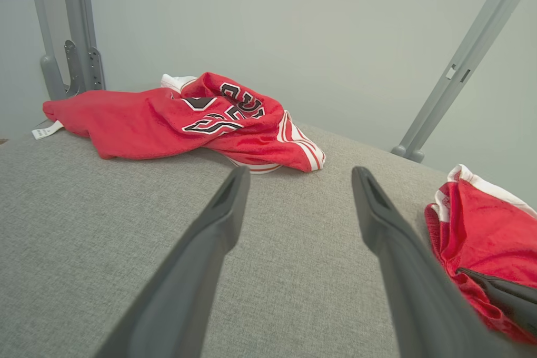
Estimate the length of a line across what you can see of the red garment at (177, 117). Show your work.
Physical span ≈ 32.0 cm
Edges: (43, 105), (297, 128)
Span in pixels = √((297 − 43)² + (128 − 105)²) = 255 px
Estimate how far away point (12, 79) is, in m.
0.496
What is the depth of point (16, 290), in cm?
15.5
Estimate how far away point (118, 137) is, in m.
0.262
